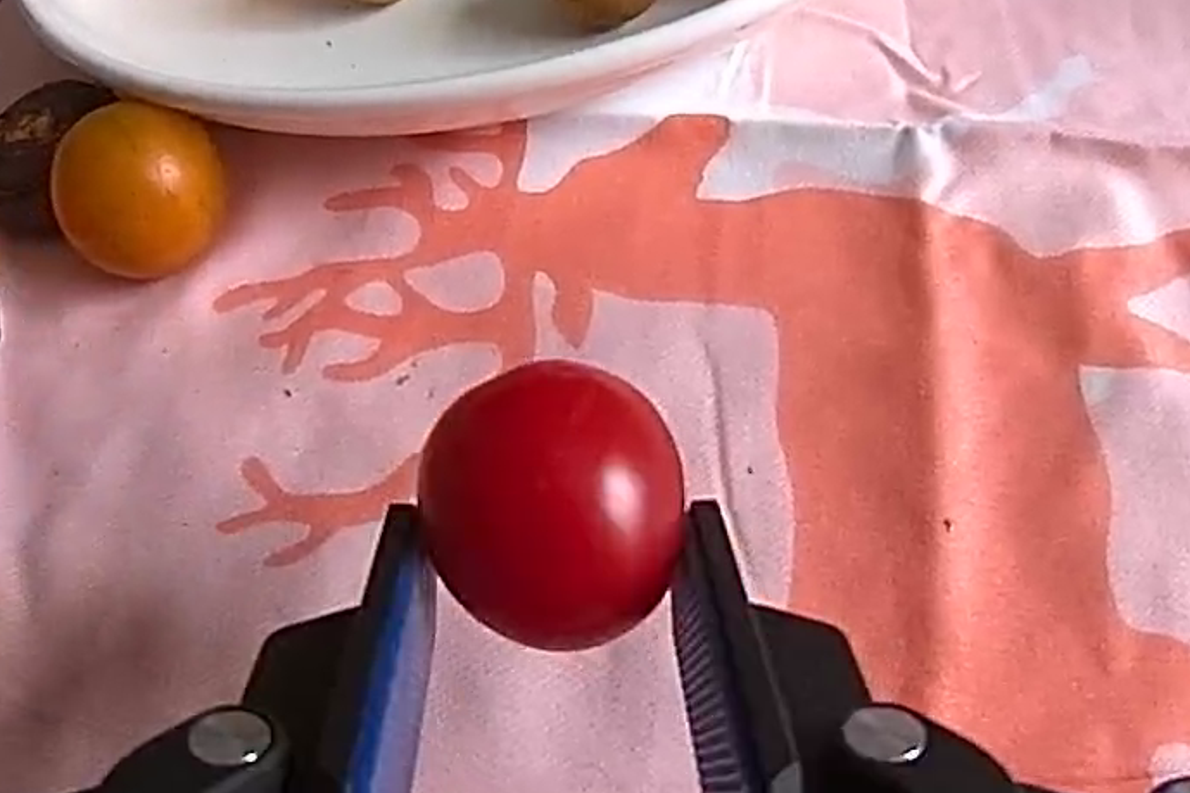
[request] From the camera's view, to catch the red tomato at (551, 477) before it topples sideways into the smooth round orange fruit at (139, 189), put the support on its left or right side?
[reply] Left
[request] Measuring distance in pixels from the image's bottom edge, which of the red tomato at (551, 477) or the smooth round orange fruit at (139, 189) is farther?
[reply] The smooth round orange fruit
[request] If the arm picks up the red tomato at (551, 477) and sets it down on the smooth round orange fruit at (139, 189), is its sideways motion in the image rightward?
[reply] No
[request] Suppose the smooth round orange fruit at (139, 189) and the red tomato at (551, 477) were aligned directly in front of the lens, one behind the other. Which would hide the other, the smooth round orange fruit at (139, 189) or the red tomato at (551, 477)?
[reply] The red tomato
